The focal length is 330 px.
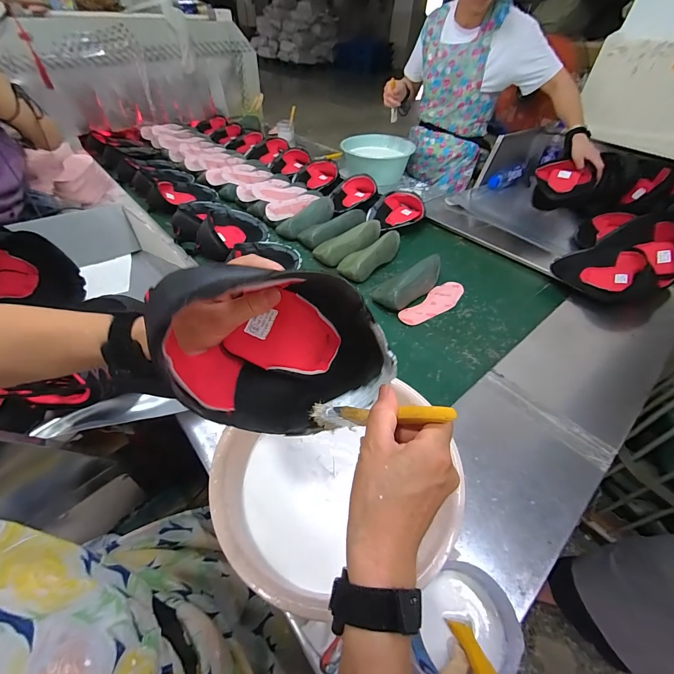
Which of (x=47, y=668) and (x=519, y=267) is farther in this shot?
(x=519, y=267)

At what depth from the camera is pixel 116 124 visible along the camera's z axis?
1730 mm

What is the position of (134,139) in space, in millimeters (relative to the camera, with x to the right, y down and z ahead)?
(-1133, -1110, 1833)

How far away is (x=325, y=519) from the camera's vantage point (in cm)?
42.3

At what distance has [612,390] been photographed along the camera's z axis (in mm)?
793

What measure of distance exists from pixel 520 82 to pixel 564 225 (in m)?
0.556

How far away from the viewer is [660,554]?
60.2cm

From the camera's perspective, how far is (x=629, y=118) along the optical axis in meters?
1.234

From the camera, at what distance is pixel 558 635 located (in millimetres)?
950

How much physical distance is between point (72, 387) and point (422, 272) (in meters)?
0.789

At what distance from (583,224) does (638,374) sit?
0.672 meters

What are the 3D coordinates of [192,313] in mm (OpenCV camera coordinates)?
(-130, -21, 295)

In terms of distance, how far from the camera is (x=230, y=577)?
50.1cm

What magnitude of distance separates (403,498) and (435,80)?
1.637 m

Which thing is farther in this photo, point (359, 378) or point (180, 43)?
point (180, 43)

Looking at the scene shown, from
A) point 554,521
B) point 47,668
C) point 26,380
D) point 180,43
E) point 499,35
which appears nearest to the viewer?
point 47,668

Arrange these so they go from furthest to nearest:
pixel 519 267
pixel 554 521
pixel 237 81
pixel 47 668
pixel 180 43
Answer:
pixel 237 81, pixel 180 43, pixel 519 267, pixel 554 521, pixel 47 668

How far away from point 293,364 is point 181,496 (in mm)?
442

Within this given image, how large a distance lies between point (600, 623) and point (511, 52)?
1681 millimetres

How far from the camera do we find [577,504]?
505 mm

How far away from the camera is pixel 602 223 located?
1160 mm

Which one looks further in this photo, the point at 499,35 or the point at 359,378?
the point at 499,35

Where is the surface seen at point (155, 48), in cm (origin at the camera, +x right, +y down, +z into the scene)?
(-89.2, -142.1, 161.1)
